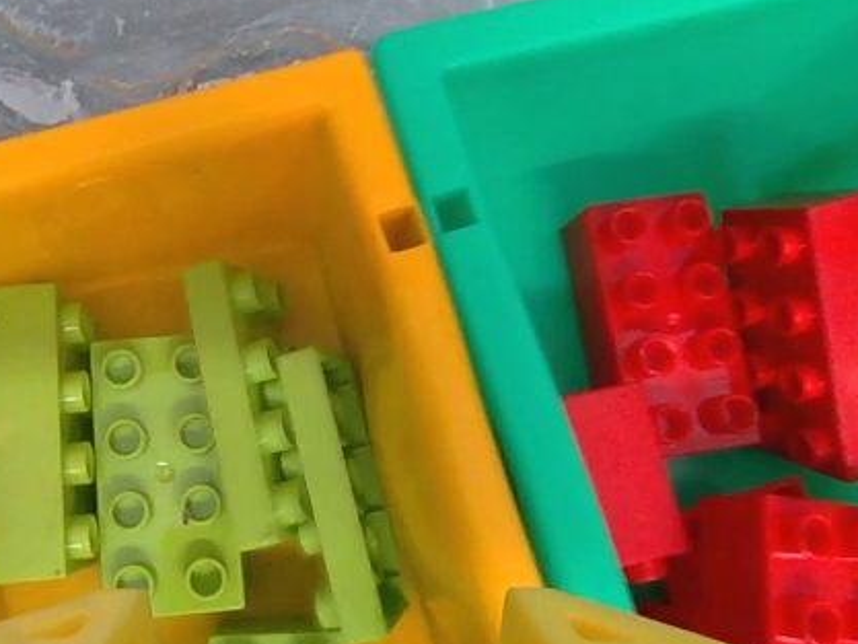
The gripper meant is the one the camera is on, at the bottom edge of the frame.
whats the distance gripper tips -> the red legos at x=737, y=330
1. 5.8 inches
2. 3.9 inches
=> 1.
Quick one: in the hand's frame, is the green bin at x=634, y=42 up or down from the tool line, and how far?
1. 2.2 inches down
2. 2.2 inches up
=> 2.
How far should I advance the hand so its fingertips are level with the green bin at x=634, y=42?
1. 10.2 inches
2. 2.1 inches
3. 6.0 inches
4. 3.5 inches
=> 4.
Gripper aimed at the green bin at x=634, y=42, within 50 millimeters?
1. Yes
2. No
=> 2.
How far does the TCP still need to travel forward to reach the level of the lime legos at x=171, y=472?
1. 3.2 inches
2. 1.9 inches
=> 1.
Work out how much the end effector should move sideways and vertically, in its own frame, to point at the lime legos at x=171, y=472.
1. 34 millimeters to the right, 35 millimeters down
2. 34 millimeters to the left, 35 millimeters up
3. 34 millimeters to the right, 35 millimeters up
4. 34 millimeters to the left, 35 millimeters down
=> 4.
